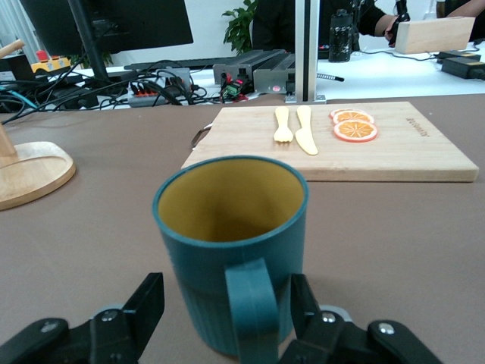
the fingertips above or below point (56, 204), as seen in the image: Below.
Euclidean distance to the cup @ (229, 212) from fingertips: 6.3 cm.
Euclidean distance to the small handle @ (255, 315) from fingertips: 5.6 cm.
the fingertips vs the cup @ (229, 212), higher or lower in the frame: Lower.
